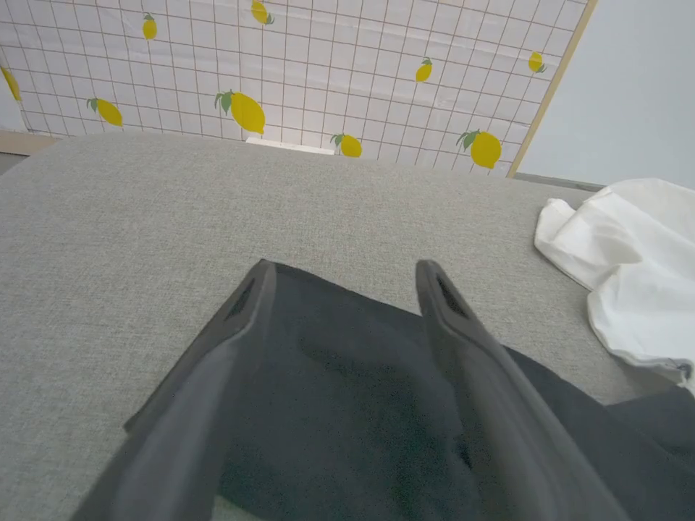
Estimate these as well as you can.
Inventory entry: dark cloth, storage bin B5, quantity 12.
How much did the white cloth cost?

Can't tell from the photo.

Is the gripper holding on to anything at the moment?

No, its two fingers are open with nothing gripped between them.

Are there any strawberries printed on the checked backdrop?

No, only lemons.

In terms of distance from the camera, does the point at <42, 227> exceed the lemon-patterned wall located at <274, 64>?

No.

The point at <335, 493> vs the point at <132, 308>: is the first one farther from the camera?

No.

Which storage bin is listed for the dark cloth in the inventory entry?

The dark cloth is listed in storage bin B5.

